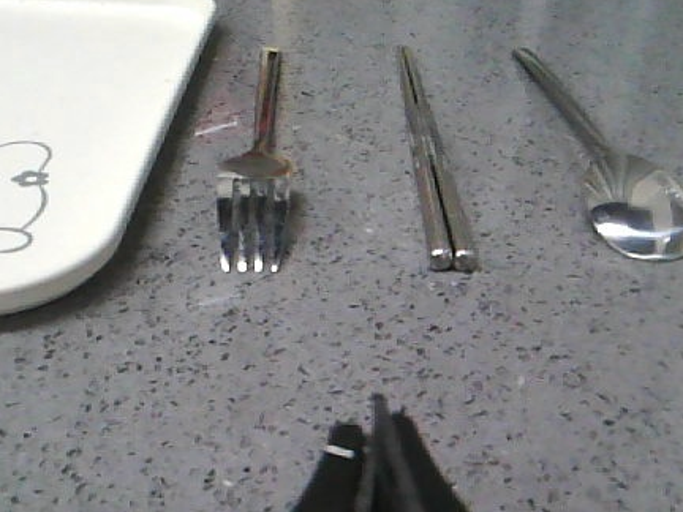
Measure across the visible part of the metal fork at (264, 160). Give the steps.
True size ≈ 2.0 cm
Edge pixels: (225, 160), (288, 160)
Size in the image = 288 - 225 = 63 px
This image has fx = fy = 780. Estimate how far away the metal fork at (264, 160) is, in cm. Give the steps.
Depth = focal length * true size / size in the image = 780 * 2.0 / 63 = 24.8 cm
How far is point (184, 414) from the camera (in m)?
0.184
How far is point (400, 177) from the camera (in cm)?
28.4
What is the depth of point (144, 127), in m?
0.302
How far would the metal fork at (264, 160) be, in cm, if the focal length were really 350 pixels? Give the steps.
Depth = focal length * true size / size in the image = 350 * 2.0 / 63 = 11.1 cm
